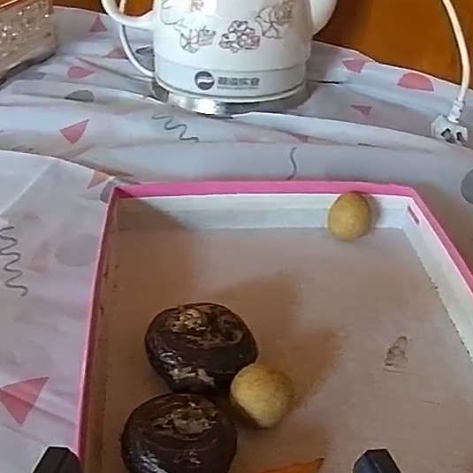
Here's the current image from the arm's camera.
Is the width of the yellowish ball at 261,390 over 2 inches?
no
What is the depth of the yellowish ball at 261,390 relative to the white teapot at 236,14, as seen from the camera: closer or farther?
closer
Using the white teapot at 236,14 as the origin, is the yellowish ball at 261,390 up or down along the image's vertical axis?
down
